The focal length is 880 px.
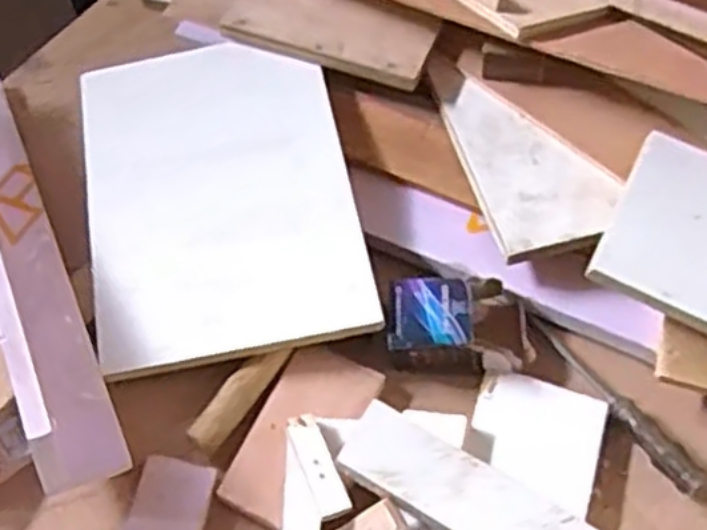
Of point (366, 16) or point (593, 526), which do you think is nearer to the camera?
point (593, 526)

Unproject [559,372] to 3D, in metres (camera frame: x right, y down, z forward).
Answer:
(0.186, 0.098, 0.836)

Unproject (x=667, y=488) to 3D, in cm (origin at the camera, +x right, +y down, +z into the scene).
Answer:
(25.4, 18.3, 75.8)

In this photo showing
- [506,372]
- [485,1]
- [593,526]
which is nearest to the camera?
[593,526]

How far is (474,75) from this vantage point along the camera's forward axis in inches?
36.68

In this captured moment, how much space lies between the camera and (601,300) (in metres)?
0.83

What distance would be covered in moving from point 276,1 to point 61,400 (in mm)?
489

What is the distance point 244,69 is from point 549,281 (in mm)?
367

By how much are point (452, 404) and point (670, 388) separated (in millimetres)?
185

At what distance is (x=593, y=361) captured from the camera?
2.704ft

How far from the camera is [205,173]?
0.85m

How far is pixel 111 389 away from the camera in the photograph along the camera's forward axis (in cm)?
74.9

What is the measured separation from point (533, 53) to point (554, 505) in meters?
0.42

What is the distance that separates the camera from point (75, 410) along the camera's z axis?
70.9cm

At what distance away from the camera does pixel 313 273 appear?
2.596 feet

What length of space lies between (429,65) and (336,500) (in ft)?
1.51

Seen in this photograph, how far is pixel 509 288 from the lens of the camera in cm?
83.8

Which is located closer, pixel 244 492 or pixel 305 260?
pixel 244 492

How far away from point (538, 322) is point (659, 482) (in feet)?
0.56

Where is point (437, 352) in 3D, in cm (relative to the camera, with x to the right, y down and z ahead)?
(7.1, 7.6, 77.8)

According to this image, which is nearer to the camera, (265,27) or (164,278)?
(164,278)

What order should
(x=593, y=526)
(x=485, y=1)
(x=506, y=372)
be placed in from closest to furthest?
1. (x=593, y=526)
2. (x=506, y=372)
3. (x=485, y=1)

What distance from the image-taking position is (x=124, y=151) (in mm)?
867
